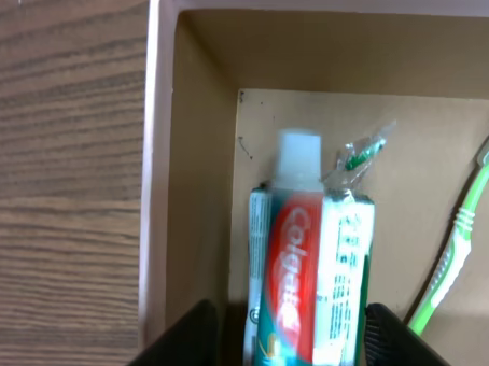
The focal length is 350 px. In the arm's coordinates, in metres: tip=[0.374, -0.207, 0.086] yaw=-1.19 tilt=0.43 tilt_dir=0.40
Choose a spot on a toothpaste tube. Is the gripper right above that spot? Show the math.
Toothpaste tube: at (282, 365)
Going straight down, the gripper lands at: (291, 297)
Offset right in the picture ≈ -0.002 m
Offset up in the picture ≈ -0.025 m
Picture right, in the arm's axes = (cos(yaw), sin(yaw)) = (cos(-1.19), sin(-1.19)) = (0.372, -0.928)
Picture up, in the arm's axes = (-sin(yaw), cos(yaw)) = (0.928, 0.372)
Move = offset right × picture right + offset up × picture up = -0.002 × (0.372, -0.928) + (-0.025) × (0.928, 0.372) = (-0.024, -0.007) m
Target = tip + move = (0.374, -0.207) + (-0.024, -0.007) = (0.350, -0.214) m
Distance to move = √((-0.024)² + (-0.007)²) = 0.025 m
Lined up (within 0.02 m)? 0.025 ≥ 0.02, so no
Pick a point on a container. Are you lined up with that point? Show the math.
Container: at (332, 66)
Going straight down, the gripper lands at: (291, 297)
Offset right in the picture ≈ 0.015 m
Offset up in the picture ≈ 0.083 m
Picture right, in the arm's axes = (cos(yaw), sin(yaw)) = (cos(-1.19), sin(-1.19)) = (0.372, -0.928)
Picture up, in the arm's axes = (-sin(yaw), cos(yaw)) = (0.928, 0.372)
Move = offset right × picture right + offset up × picture up = 0.015 × (0.372, -0.928) + 0.083 × (0.928, 0.372) = (0.083, 0.017) m
Target = tip + move = (0.374, -0.207) + (0.083, 0.017) = (0.457, -0.190) m
Distance to move = √(0.083² + 0.017²) = 0.085 m
Lined up (within 0.02 m)? 0.085 ≥ 0.02, so no
